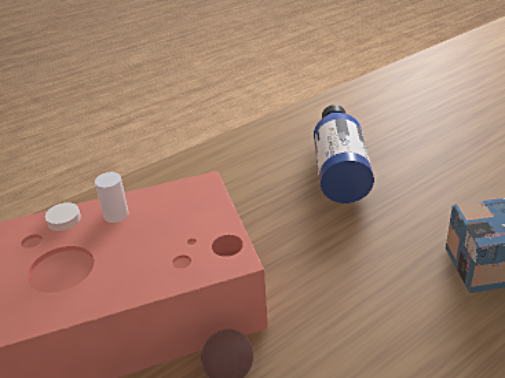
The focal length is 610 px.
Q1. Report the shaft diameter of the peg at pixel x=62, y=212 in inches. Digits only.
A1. 1.1

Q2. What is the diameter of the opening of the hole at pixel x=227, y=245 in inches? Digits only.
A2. 1.0

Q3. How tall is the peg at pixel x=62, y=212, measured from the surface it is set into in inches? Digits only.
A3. 0.3

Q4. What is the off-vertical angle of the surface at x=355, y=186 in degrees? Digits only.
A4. 0

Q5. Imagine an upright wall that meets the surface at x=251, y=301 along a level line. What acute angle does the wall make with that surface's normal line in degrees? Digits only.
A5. 90

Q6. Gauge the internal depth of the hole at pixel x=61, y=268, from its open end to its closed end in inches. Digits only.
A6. 0.2

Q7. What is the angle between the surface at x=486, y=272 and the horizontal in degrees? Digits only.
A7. 90

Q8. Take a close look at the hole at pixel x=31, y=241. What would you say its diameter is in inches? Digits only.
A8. 0.6

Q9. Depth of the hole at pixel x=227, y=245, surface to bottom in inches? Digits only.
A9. 0.7

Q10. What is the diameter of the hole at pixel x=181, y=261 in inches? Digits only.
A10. 0.6

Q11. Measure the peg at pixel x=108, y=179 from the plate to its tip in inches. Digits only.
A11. 1.5

